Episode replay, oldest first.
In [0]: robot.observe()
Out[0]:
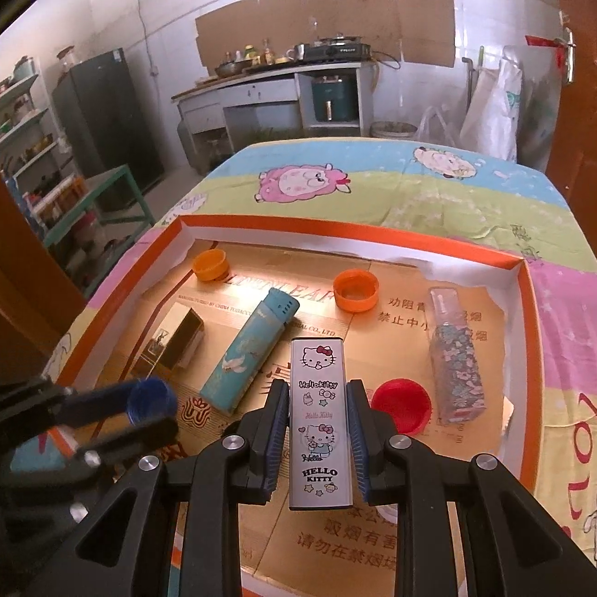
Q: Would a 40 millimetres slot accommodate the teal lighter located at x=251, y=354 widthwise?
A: Yep
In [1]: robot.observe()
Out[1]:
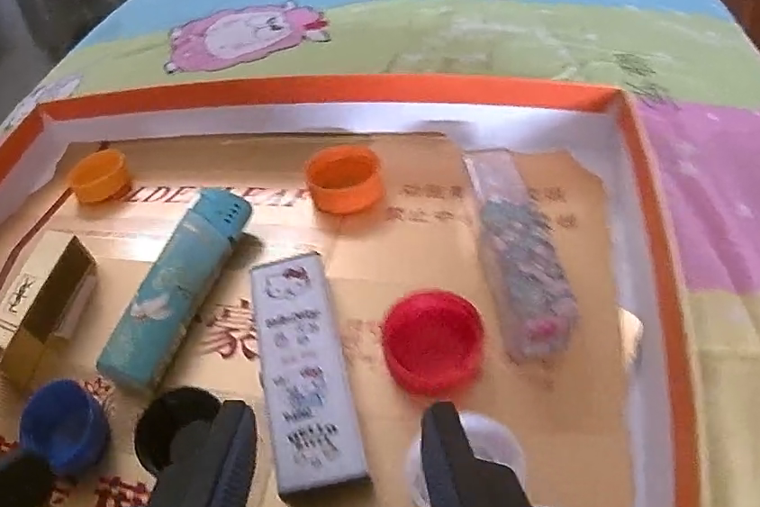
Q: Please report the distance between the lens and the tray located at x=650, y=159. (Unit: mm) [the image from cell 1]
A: 169 millimetres
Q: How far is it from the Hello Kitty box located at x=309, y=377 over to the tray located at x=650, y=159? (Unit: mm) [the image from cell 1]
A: 135 millimetres
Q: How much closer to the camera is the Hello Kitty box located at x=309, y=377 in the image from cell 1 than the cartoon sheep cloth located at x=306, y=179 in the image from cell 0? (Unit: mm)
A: 162 millimetres
